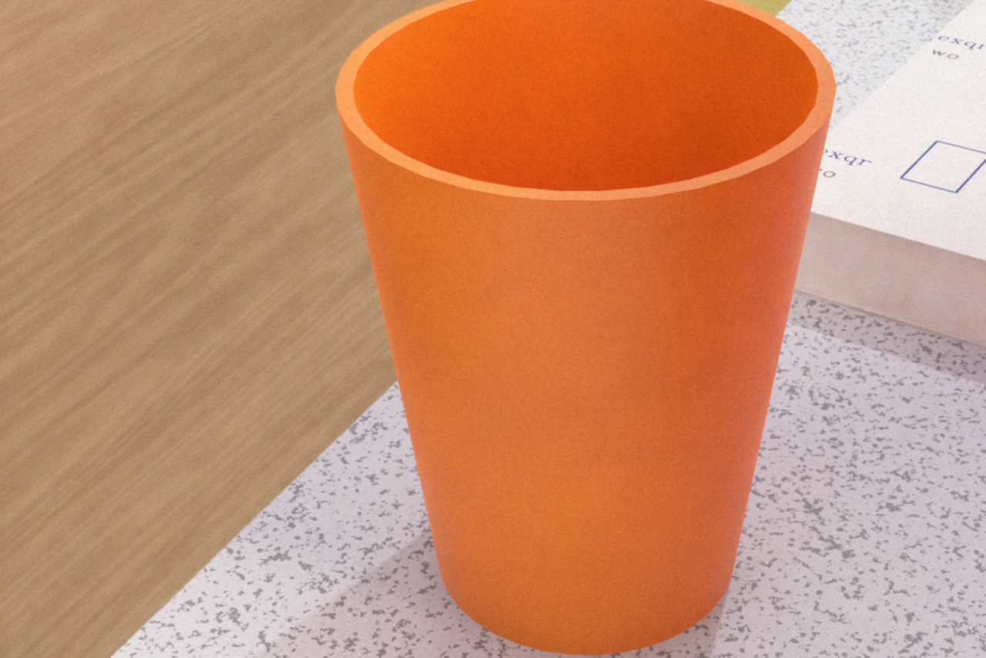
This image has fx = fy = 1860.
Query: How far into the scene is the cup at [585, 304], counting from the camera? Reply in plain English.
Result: The cup at [585, 304] sits about 11.7 in away.
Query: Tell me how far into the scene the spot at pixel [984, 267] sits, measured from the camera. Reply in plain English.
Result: Estimated at 16.8 in.
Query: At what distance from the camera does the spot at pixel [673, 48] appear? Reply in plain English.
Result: It's roughly 13.9 in from the lens.
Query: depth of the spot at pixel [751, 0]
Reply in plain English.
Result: It's about 93.5 in away.
